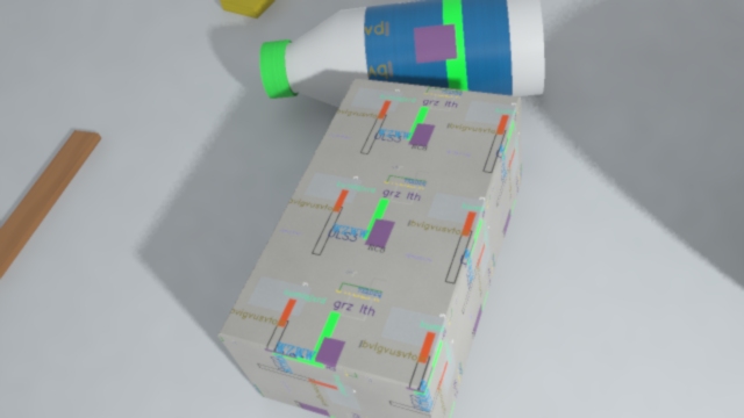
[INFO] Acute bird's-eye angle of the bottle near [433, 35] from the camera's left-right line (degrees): 3°
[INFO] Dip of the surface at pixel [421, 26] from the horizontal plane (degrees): 22°
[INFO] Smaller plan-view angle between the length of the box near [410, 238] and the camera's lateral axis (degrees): 70°
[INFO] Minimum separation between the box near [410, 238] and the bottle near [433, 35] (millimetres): 18 mm
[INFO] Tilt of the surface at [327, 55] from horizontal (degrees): 47°
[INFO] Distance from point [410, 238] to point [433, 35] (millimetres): 123 mm
